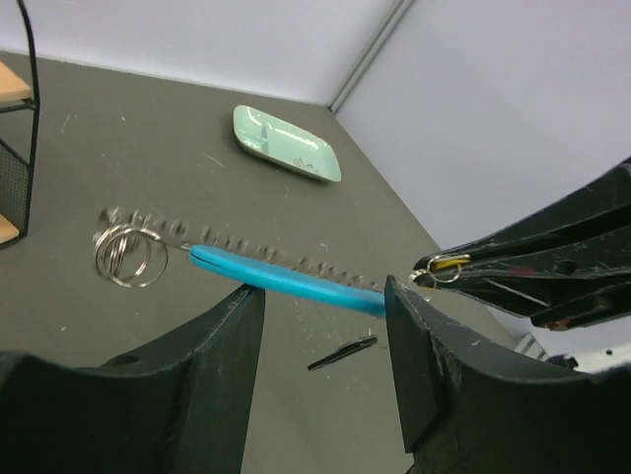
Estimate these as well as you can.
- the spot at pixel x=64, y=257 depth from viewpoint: 38.0 cm
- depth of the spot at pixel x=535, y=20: 70.9 cm
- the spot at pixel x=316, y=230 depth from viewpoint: 63.4 cm
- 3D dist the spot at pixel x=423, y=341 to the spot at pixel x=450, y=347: 0.8 cm
